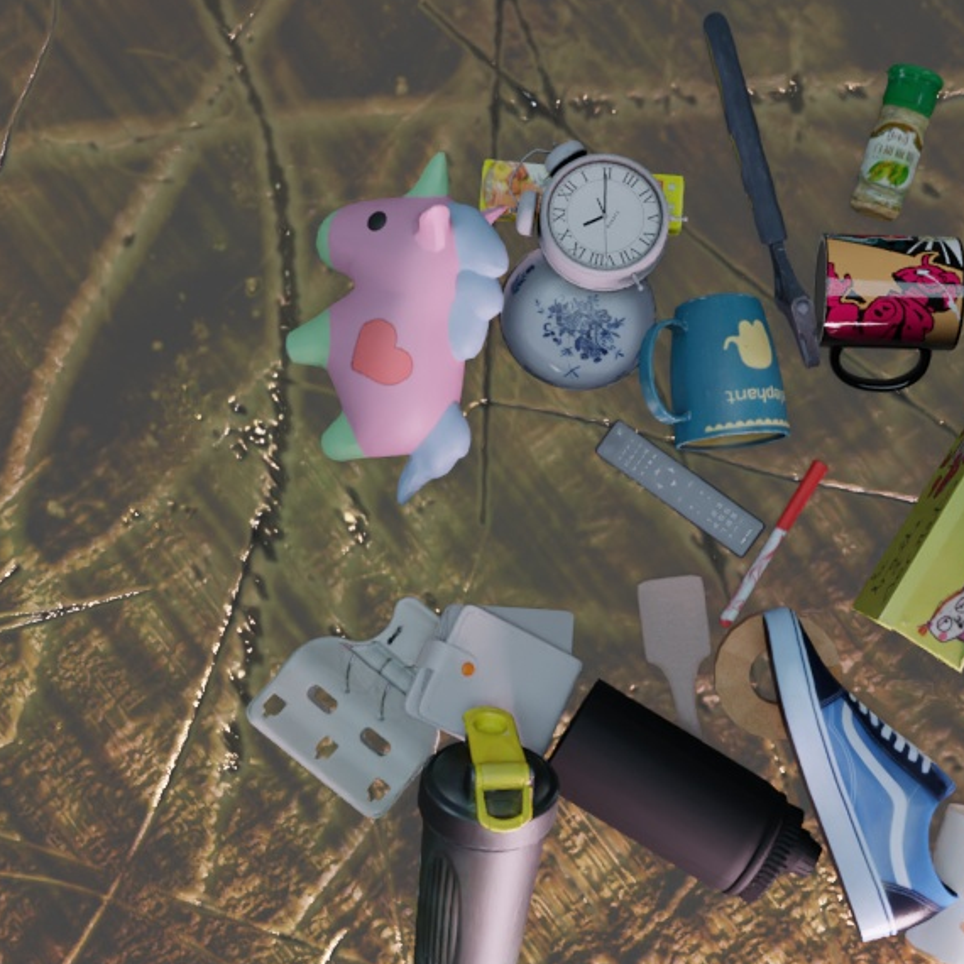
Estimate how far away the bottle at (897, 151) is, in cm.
114.1
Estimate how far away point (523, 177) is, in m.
1.127
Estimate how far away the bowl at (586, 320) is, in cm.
112.9
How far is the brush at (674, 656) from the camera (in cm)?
115.4
